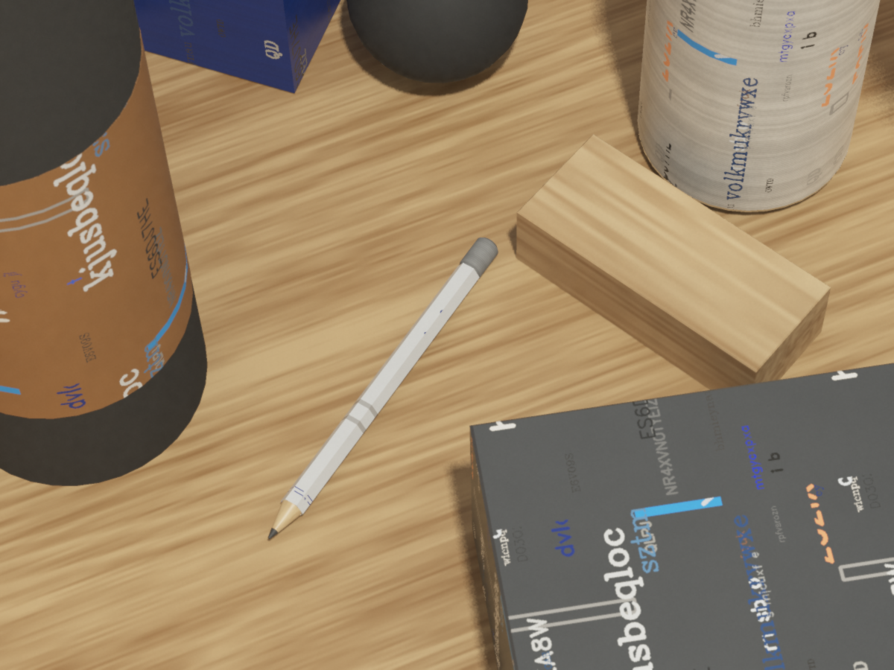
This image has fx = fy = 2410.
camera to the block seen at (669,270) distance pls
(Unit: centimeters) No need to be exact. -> 69 centimeters.
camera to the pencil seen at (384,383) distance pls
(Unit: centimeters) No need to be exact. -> 70 centimeters.
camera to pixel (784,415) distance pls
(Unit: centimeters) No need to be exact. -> 63 centimeters.
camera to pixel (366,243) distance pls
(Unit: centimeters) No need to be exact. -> 73 centimeters.
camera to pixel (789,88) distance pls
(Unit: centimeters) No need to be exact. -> 68 centimeters.
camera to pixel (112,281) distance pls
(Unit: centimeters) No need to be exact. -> 61 centimeters.
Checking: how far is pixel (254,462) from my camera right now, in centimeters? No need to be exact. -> 69 centimeters.
